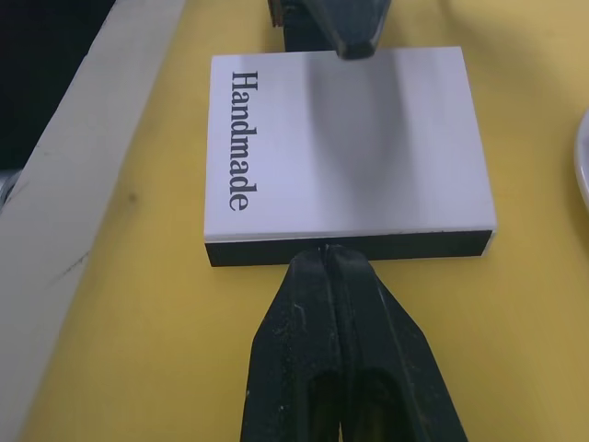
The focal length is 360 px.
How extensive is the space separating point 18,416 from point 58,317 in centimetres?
2.8

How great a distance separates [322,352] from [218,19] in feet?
0.582

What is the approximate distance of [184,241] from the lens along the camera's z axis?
11.4 cm

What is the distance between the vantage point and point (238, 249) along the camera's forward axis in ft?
0.325

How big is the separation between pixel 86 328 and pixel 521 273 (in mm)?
129

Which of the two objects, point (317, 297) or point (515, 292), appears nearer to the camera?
point (317, 297)

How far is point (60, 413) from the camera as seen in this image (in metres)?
0.093

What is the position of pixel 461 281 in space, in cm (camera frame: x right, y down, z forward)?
(4.8, 1.9, 10.3)

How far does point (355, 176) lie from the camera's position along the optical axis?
0.327 ft

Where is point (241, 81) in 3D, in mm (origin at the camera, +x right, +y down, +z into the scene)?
(-17, -42, 111)

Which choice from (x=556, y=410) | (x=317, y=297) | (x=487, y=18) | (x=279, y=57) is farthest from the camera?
(x=487, y=18)

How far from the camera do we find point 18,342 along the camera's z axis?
10.8 centimetres

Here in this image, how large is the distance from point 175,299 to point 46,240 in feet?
0.194

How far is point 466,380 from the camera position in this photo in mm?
92

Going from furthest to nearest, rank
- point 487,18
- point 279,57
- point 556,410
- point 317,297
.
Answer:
point 487,18, point 279,57, point 556,410, point 317,297

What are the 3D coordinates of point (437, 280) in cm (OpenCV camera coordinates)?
(4.1, 1.8, 10.3)

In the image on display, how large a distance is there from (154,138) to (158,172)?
0.018 m

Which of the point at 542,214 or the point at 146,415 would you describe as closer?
the point at 146,415

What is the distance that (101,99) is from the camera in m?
0.163

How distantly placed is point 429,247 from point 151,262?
84 millimetres

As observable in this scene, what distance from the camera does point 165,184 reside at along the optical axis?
12.7cm

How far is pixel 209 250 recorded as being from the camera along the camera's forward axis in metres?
0.100

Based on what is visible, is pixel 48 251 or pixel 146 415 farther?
pixel 48 251
